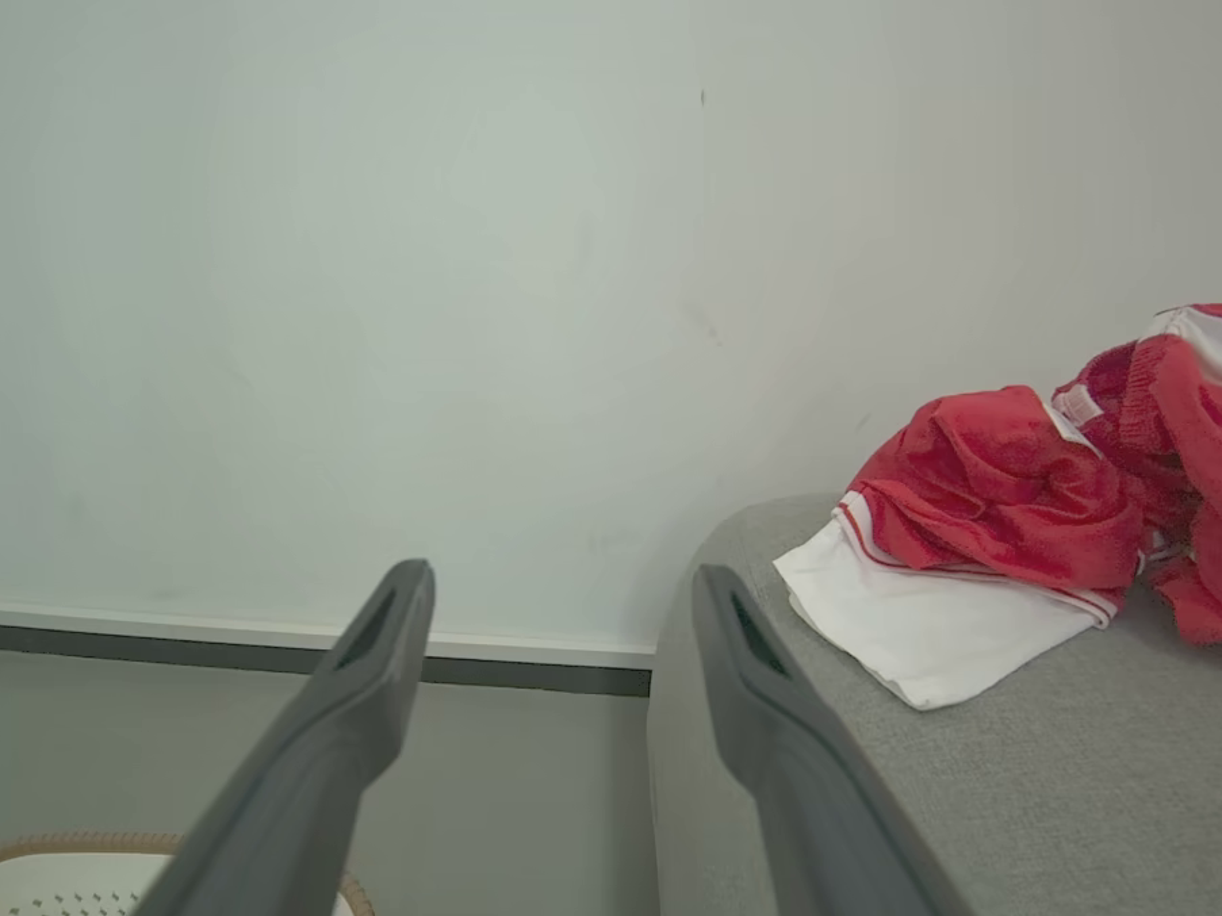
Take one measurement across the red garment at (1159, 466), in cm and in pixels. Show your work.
Real size ≈ 13.3 cm
Endpoints: (1126, 584), (1205, 306)
Size in the image = sqrt((1205 - 1126)^2 + (584 - 306)^2) = 289 px
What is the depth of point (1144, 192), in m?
0.49
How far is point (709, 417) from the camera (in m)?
0.61
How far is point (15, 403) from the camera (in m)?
0.63
